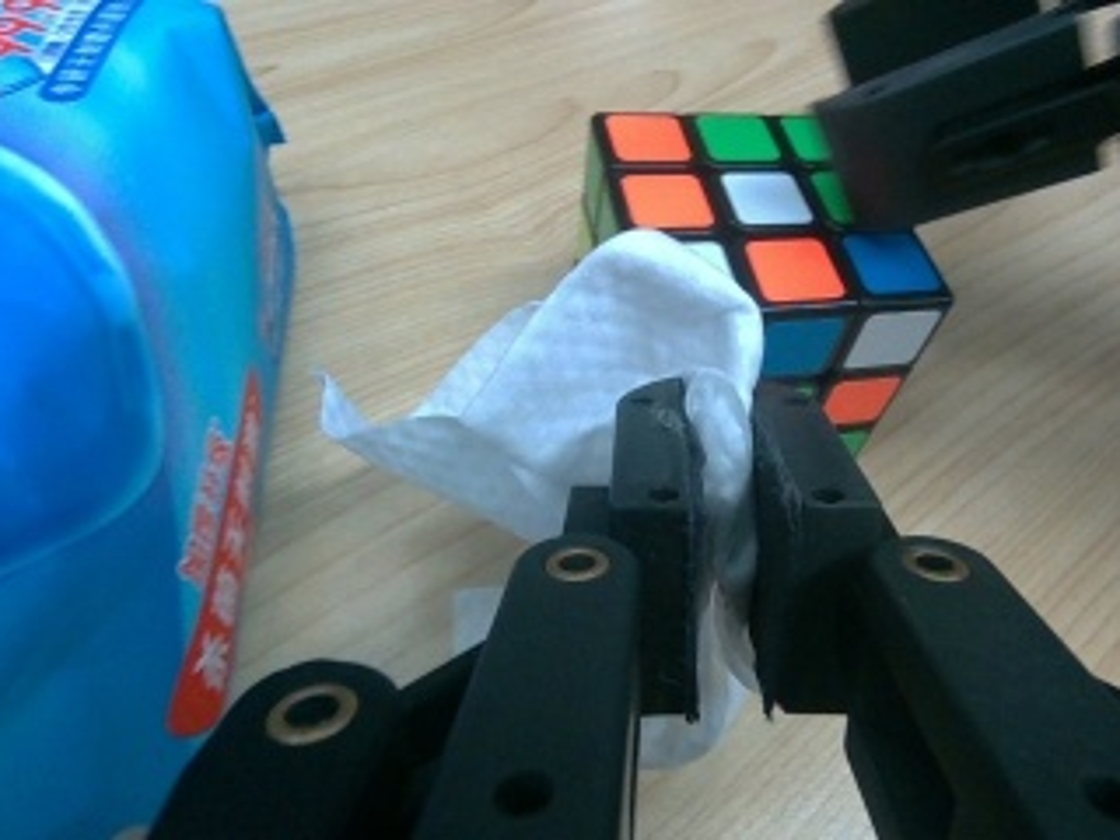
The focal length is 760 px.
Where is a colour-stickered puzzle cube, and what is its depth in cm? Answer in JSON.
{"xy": [719, 180], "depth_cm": 13.2}
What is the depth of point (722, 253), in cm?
11.7
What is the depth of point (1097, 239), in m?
0.243
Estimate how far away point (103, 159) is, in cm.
10.8
